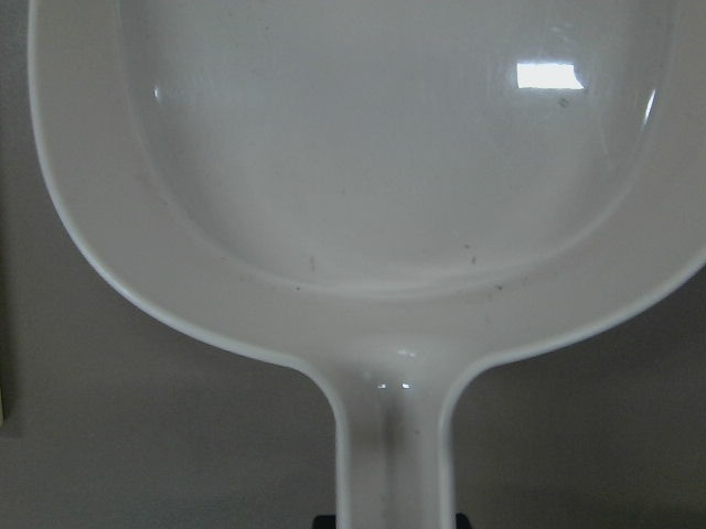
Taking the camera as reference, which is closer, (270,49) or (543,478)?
(270,49)

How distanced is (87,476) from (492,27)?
28.1cm

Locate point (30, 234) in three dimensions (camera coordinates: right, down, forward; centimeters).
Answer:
(-15.5, -1.6, 24.6)

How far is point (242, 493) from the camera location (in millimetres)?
249

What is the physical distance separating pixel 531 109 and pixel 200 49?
13.1cm

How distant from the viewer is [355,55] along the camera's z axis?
19.7 cm

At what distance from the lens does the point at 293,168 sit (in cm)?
20.1

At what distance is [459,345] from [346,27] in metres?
0.128

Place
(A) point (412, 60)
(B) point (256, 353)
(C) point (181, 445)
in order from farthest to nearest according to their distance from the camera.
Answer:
(C) point (181, 445), (A) point (412, 60), (B) point (256, 353)

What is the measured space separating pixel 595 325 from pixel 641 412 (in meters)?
0.093

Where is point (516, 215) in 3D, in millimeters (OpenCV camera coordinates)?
(61, -20, 193)

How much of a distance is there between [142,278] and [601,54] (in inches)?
7.16

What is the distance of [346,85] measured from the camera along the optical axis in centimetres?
19.8

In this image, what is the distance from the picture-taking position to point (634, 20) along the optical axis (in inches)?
7.31

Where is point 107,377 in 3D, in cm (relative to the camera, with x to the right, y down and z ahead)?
(-12.1, 5.4, 25.1)

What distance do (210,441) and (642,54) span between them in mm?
245

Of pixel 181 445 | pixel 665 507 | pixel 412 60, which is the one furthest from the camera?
pixel 181 445

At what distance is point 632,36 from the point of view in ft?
0.612

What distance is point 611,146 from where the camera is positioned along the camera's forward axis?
0.619 ft

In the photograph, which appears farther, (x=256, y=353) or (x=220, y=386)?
(x=220, y=386)

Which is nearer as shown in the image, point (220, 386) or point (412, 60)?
point (412, 60)

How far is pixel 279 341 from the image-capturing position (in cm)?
16.0

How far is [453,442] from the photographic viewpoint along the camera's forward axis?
226 millimetres
